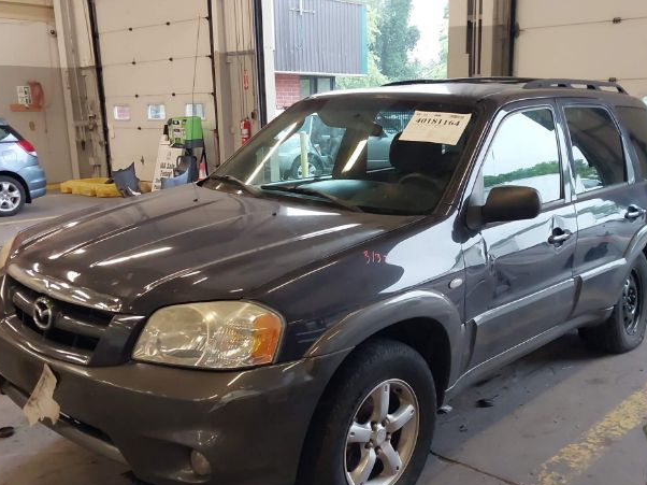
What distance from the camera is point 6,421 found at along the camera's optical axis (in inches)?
140

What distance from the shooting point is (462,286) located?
8.92ft

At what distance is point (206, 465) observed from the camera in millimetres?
2089

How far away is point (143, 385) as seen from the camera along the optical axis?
83.0 inches

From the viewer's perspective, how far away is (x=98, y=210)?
10.6 ft

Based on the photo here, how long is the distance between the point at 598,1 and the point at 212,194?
6.54 meters

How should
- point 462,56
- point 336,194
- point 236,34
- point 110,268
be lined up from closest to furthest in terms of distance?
point 110,268 < point 336,194 < point 462,56 < point 236,34

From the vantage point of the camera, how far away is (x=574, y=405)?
11.7 feet

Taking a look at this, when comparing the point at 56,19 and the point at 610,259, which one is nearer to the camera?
the point at 610,259

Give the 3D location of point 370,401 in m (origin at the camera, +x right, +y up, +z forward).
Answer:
(0.17, -0.59, 2.46)

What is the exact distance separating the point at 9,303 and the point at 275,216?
1.09m

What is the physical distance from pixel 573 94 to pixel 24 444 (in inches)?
131

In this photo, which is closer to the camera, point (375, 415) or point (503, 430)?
point (375, 415)

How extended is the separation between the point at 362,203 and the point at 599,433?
170 centimetres

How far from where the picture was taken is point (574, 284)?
3.43m

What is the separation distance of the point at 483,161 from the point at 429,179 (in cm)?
25

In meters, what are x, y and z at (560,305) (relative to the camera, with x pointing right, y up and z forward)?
(1.22, -0.32, 3.37)

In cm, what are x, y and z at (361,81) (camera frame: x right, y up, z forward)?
(165, 684, 2904)

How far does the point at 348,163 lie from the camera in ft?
10.6

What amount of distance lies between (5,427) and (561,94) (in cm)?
334

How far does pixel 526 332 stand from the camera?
3182mm

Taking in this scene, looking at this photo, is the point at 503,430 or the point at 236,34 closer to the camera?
the point at 503,430

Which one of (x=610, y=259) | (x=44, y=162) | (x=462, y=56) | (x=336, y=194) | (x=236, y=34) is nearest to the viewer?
(x=336, y=194)
